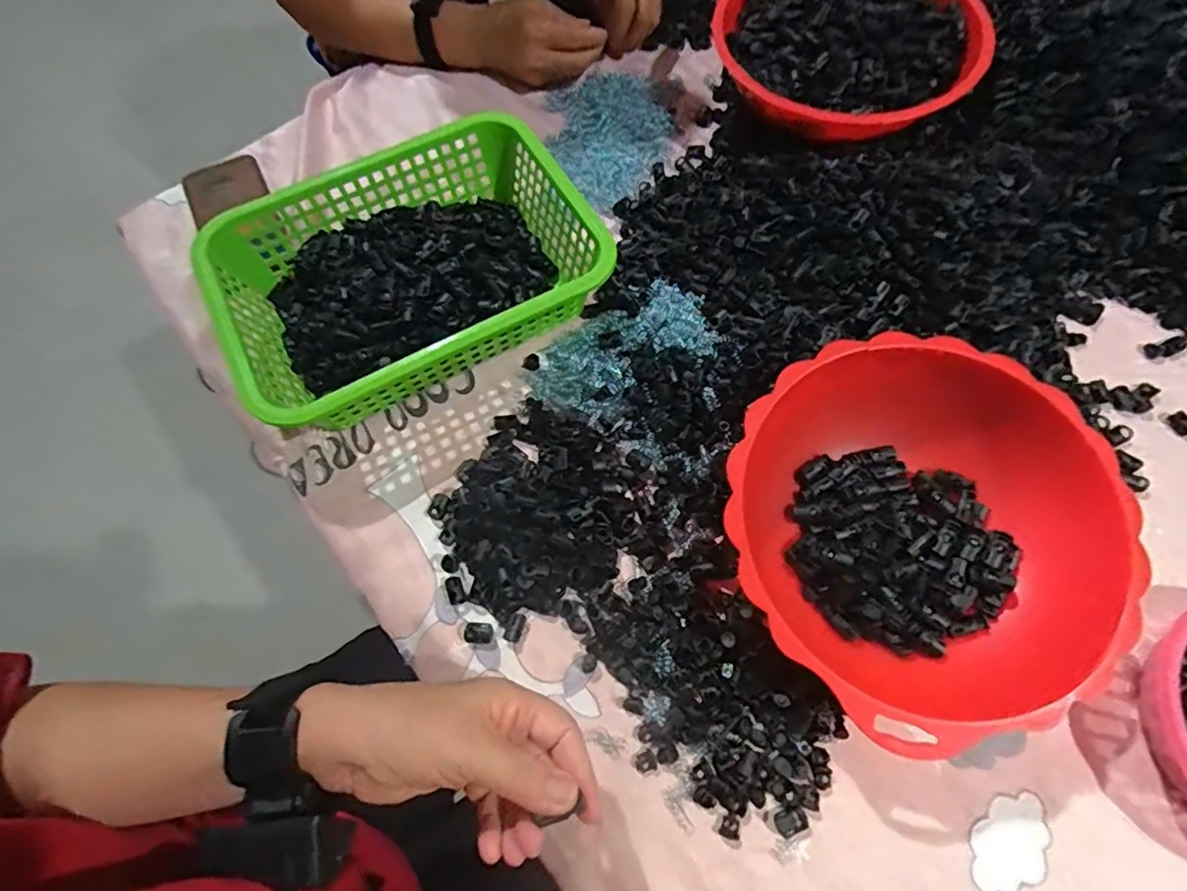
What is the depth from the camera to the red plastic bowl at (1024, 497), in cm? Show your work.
Edge pixels: (936, 336), (936, 761)
True size across the line of sight ≈ 28.7 cm
Size in the image = 761 - 336 = 425 px
Focal length ≈ 580 px
Depth = focal length · true size / size in the image = 580 · 28.7 / 425 = 39.2 cm
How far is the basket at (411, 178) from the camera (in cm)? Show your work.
Edge pixels: (219, 345), (584, 199)
True size across the line of sight ≈ 32.6 cm
Size in the image = √((584 - 219)² + (345 - 199)²) = 393 px
Depth = focal length · true size / size in the image = 580 · 32.6 / 393 = 48.1 cm
